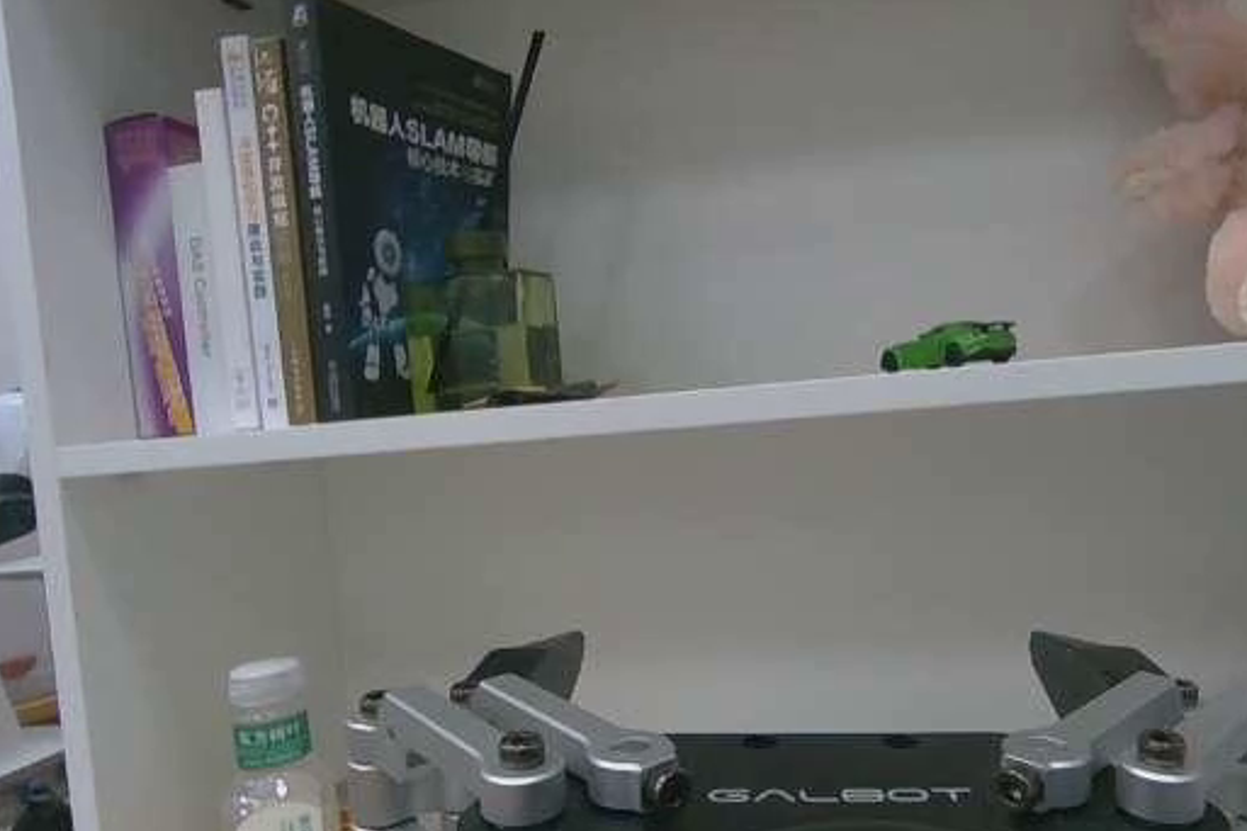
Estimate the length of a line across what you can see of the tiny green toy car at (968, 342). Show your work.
Physical size ≈ 7.6 cm
Edges: (882, 351), (1017, 338)
Size in the image = sqrt((1017 - 882)^2 + (351 - 338)^2) = 136 px
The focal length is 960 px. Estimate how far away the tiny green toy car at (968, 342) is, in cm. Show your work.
Depth = focal length * physical size / size in the image = 960 * 7.6 / 136 = 53.6 cm
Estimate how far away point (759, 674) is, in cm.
72.7
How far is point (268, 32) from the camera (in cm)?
75.9
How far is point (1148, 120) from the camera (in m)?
0.650
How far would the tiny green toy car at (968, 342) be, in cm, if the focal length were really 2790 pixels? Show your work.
Depth = focal length * physical size / size in the image = 2790 * 7.6 / 136 = 155.9 cm
